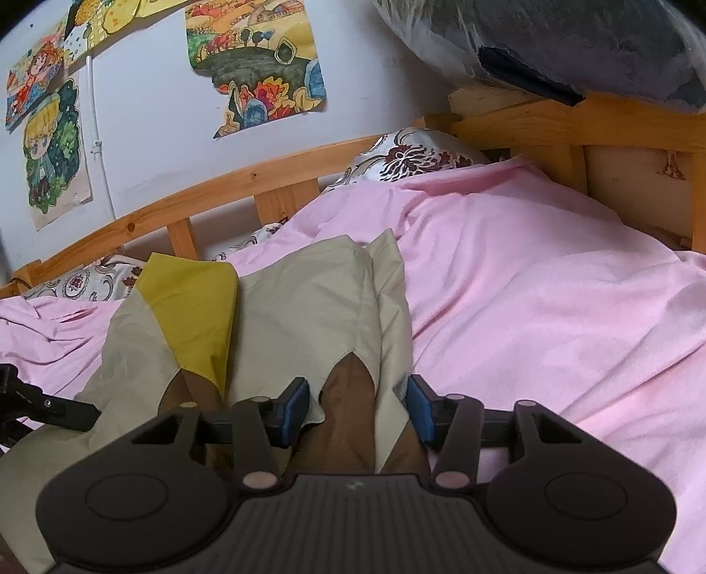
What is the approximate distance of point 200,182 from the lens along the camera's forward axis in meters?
0.597

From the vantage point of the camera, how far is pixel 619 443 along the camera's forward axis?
0.249 feet

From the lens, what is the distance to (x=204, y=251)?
23.72 inches

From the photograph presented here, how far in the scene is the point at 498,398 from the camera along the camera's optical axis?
12.8 cm

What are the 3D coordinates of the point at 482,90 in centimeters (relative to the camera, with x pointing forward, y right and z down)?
(39.6, 19.5, -32.5)

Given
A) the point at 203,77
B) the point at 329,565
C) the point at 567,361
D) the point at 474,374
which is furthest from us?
the point at 203,77

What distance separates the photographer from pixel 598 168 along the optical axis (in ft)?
0.781

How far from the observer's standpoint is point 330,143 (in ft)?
1.964

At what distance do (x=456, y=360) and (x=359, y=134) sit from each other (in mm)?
574

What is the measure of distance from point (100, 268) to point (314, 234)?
0.498 m

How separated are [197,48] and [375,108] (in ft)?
1.384

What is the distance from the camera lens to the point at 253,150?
58.8 centimetres

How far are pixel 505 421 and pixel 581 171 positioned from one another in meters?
0.306

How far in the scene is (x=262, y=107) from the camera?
557 mm

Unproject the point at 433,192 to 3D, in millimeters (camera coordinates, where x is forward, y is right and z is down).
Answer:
(318, 80, -114)

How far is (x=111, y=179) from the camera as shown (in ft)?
1.838

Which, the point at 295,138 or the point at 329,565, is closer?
the point at 329,565

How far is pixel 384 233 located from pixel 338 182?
24.1cm

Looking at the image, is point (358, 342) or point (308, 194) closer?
point (358, 342)

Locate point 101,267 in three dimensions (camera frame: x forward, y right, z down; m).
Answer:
(0.529, -0.533, -0.075)

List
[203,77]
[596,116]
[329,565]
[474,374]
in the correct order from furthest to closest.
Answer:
[203,77]
[596,116]
[474,374]
[329,565]

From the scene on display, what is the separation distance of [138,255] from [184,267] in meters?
0.476

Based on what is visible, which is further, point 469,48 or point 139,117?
point 139,117
